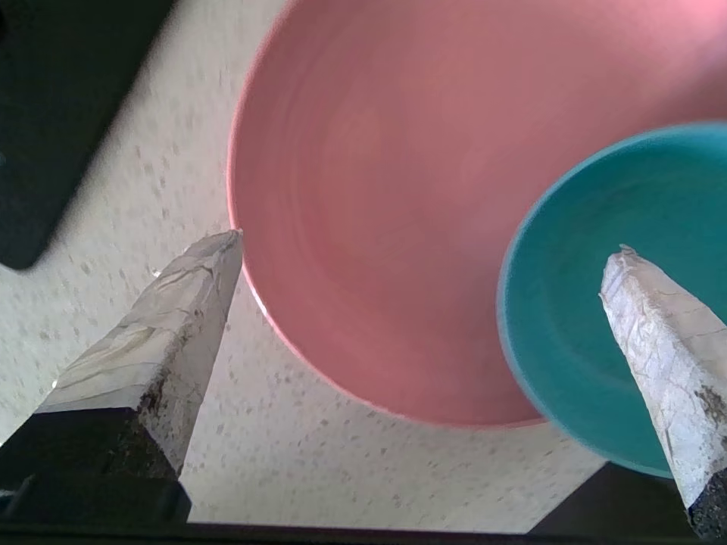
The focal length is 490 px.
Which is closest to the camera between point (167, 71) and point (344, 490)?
Point (167, 71)
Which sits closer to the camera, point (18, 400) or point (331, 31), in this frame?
Point (331, 31)
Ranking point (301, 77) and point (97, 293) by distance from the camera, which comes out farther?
Point (97, 293)
